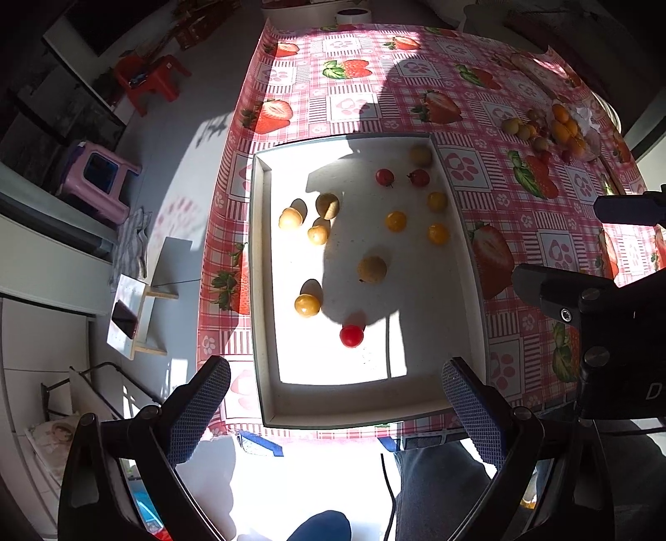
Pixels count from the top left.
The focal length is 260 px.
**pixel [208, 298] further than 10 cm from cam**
yes

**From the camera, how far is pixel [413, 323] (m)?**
The camera is 0.239 m from pixel [413, 323].

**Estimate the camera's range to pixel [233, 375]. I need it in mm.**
Its depth is about 239 mm.

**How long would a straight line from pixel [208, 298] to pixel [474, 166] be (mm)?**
About 348 mm.

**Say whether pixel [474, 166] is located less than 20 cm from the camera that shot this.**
no

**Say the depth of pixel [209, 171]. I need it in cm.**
Maybe 99.9 cm.

